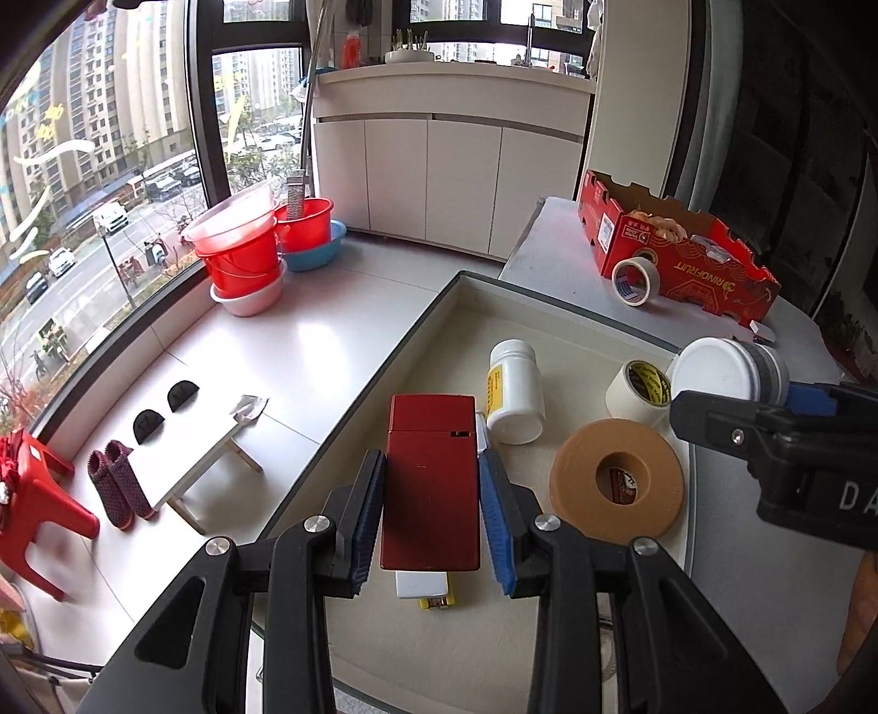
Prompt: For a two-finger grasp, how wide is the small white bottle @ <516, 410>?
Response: About 3.2 cm.

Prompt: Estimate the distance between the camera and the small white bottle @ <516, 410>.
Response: About 17.8 cm.

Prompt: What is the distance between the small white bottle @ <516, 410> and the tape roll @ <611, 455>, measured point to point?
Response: About 6.4 cm.

